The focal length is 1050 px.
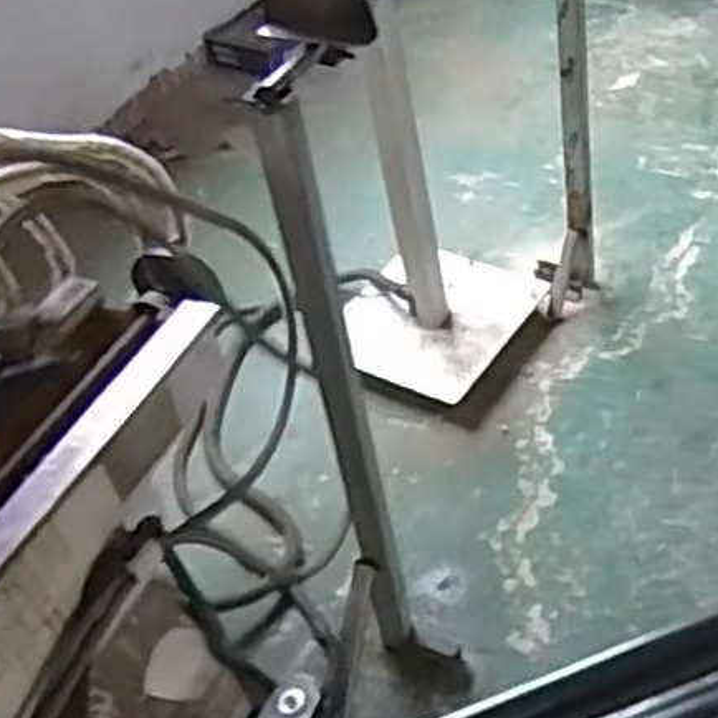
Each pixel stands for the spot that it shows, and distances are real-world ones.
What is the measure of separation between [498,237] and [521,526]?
0.790 m

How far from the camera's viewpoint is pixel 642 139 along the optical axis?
2.763 meters

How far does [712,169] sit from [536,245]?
1.879 feet

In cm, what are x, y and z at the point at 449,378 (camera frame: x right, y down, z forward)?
(17.7, 3.6, 206.9)

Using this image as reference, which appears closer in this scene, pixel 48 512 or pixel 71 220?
pixel 48 512

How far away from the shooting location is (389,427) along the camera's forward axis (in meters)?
2.104

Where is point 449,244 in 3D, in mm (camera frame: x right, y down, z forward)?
(208, -265, 2411)

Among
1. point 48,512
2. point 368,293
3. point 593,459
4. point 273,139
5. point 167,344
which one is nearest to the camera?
point 273,139

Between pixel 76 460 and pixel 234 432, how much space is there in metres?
0.833

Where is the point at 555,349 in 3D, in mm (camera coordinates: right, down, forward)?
(409, -19, 2182)

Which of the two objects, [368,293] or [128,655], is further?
[368,293]

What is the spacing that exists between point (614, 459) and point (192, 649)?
83.9cm

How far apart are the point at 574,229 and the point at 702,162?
63.1 cm

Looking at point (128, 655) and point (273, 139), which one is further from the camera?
point (128, 655)

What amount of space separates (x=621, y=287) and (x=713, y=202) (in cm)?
40.6

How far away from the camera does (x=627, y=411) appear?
6.730 ft

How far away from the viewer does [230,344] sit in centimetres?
214.3

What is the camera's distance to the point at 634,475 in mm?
1911

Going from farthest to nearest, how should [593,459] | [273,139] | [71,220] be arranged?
[593,459] → [71,220] → [273,139]

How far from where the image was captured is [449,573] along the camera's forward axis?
185.6 cm

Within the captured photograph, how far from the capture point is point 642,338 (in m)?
2.184

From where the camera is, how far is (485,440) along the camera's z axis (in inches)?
81.30

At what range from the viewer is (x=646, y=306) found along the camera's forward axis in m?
2.243
